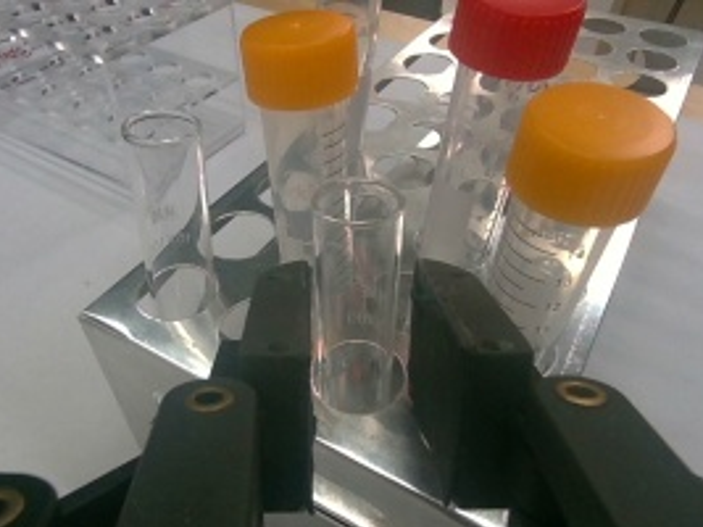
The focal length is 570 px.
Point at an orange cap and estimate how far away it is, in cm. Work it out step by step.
Location: (298, 43)
Opposite edges: (243, 60), (356, 60)
Apparent size = 356 - 243 = 113 px
Physical size ≈ 2.0 cm
Depth = focal length · physical size / apparent size = 570 · 2.0 / 113 = 10.1 cm
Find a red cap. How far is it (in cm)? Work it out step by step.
Location: (512, 35)
Opposite edges: (451, 40), (575, 40)
Apparent size = 575 - 451 = 124 px
Physical size ≈ 2.0 cm
Depth = focal length · physical size / apparent size = 570 · 2.0 / 124 = 9.2 cm
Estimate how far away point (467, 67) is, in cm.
10.0
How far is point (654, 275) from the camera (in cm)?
24.6
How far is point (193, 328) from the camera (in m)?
0.126
